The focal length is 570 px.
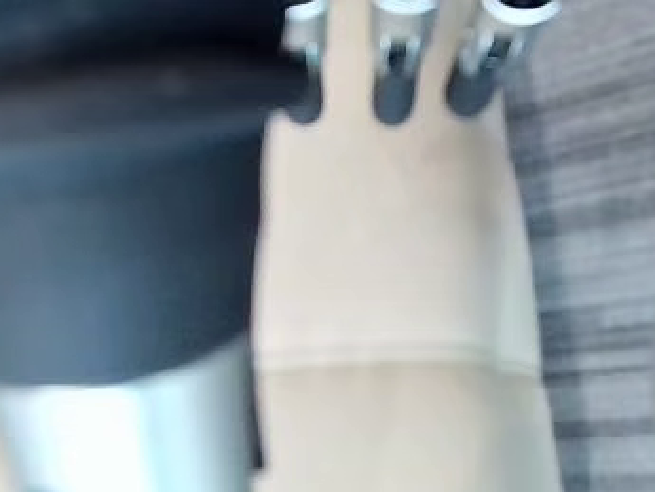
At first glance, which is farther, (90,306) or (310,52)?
(310,52)

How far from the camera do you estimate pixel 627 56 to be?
572 mm

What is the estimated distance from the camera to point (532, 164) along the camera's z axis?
0.588 metres

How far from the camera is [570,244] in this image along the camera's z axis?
0.553 metres

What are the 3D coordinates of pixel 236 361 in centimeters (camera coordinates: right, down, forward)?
(-0.9, 1.1, 5.6)

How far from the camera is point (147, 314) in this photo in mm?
48

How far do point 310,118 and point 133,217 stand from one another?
0.128 metres

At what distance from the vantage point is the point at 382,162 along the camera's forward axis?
253 millimetres

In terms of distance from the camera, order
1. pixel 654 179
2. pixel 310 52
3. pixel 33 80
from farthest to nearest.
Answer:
1. pixel 654 179
2. pixel 310 52
3. pixel 33 80

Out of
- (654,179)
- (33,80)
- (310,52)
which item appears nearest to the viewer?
(33,80)

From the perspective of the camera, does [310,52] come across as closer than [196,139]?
No

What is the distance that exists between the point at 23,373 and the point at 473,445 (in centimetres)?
21.9

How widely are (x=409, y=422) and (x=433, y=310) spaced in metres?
0.047

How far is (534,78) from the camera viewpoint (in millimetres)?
608

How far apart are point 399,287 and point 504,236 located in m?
0.095

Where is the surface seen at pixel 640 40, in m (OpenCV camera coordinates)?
(0.304, -0.200, 0.570)

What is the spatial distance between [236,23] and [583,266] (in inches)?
21.83

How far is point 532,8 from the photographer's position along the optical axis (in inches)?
4.51

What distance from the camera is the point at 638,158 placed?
1.788 ft

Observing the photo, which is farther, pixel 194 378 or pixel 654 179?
pixel 654 179

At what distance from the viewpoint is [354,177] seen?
0.819 ft

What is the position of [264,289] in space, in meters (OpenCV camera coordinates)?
(-0.027, 0.019, 0.241)
